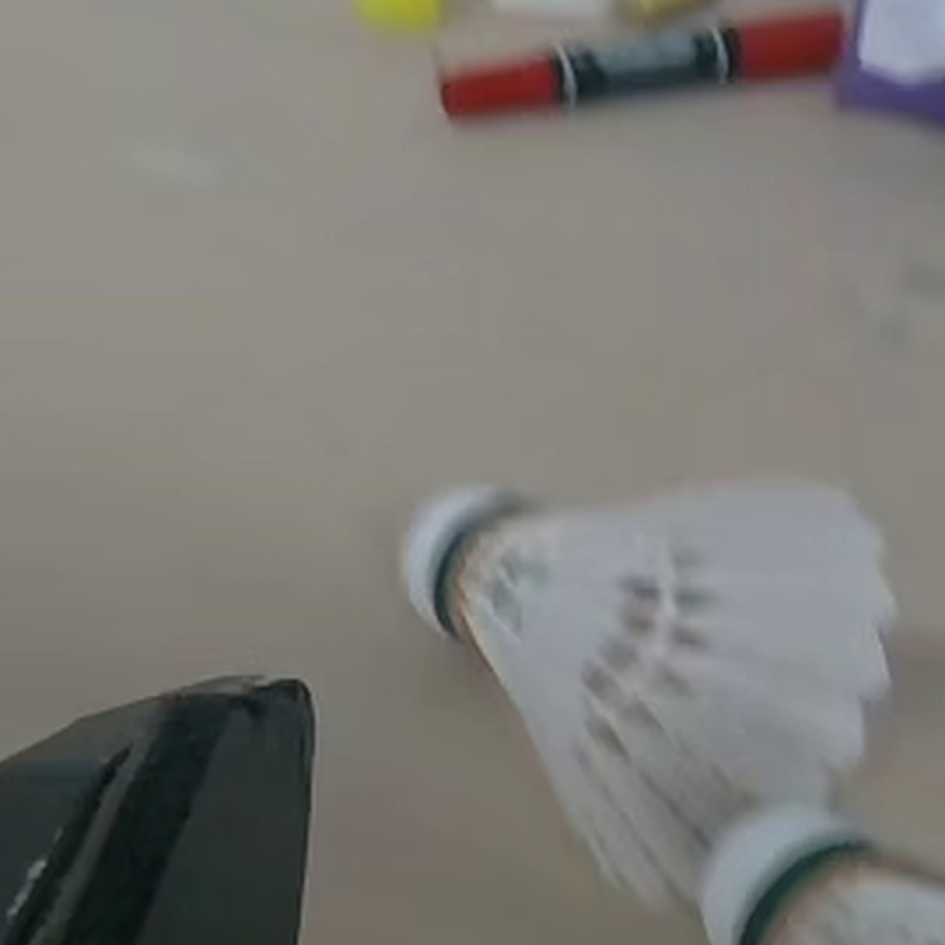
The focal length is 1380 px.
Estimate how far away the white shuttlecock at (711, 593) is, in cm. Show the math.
True span ~ 5.6 cm
Edges: (530, 724), (845, 497)
Apparent span = sqrt((845 - 530)**2 + (724 - 497)**2) = 388 px
Depth = focal length * true span / apparent span = 1380 * 5.6 / 388 = 19.9 cm
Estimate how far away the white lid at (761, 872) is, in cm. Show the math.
True span ~ 2.1 cm
Edges: (706, 930), (823, 810)
Apparent span = sqrt((823 - 706)**2 + (930 - 810)**2) = 168 px
Depth = focal length * true span / apparent span = 1380 * 2.1 / 168 = 17.2 cm
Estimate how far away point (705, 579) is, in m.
0.193
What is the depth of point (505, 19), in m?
0.459
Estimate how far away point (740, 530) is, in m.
0.194
